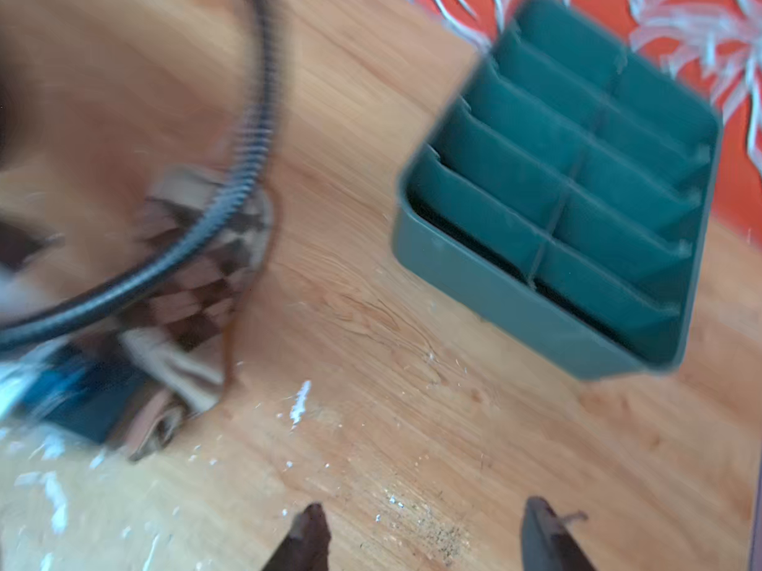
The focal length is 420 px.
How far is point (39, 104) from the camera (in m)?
0.33
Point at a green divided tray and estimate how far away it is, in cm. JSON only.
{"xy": [559, 177], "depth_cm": 35.5}
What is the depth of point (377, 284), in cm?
34.7
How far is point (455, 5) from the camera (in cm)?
50.2
